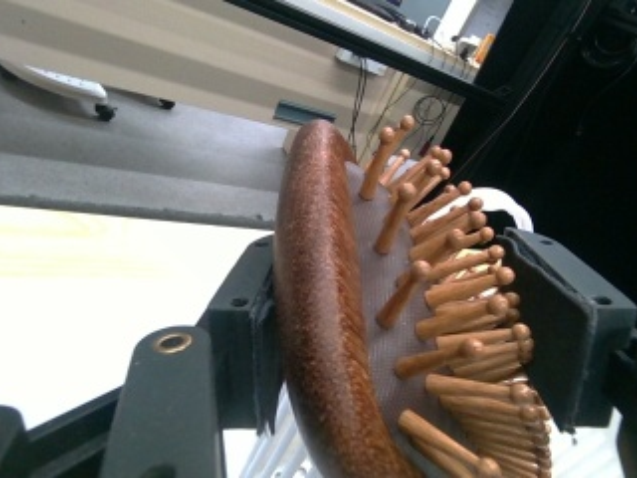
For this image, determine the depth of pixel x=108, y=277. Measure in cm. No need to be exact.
~27 centimeters
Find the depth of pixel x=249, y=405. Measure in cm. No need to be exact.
~7 centimeters
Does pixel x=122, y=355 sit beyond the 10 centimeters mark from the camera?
yes
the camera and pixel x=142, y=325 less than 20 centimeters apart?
no
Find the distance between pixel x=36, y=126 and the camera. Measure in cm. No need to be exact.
~146 centimeters
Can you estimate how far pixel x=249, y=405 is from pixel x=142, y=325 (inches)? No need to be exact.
~8 inches
